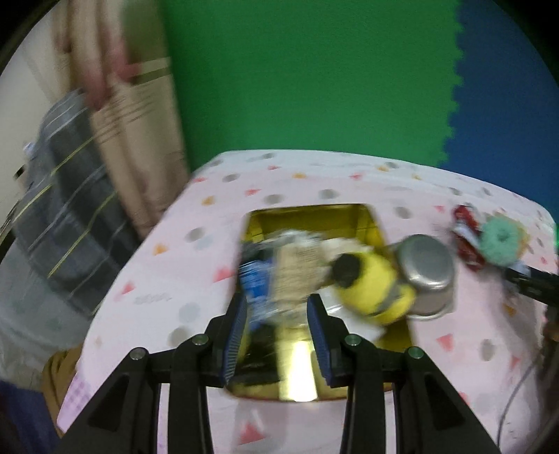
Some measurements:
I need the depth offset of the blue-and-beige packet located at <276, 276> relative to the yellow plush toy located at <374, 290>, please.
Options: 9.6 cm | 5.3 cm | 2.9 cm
5.3 cm
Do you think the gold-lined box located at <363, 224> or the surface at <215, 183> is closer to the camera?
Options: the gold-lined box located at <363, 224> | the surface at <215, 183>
the gold-lined box located at <363, 224>
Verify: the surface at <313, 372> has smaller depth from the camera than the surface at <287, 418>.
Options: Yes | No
No
